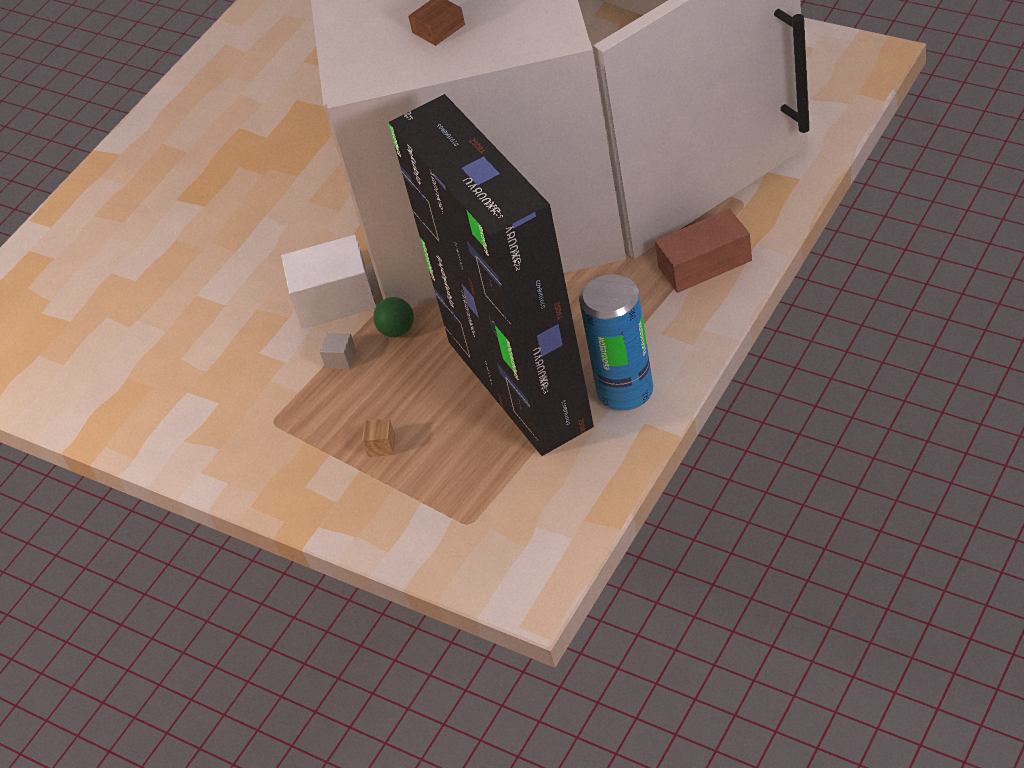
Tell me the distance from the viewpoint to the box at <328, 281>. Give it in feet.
6 ft.
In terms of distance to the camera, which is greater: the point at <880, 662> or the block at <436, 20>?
The point at <880, 662>.
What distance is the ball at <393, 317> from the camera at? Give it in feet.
6 ft.
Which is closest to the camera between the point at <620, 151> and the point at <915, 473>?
The point at <620, 151>.
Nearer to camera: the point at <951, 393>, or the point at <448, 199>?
The point at <448, 199>.
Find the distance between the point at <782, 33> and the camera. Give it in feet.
6 ft.
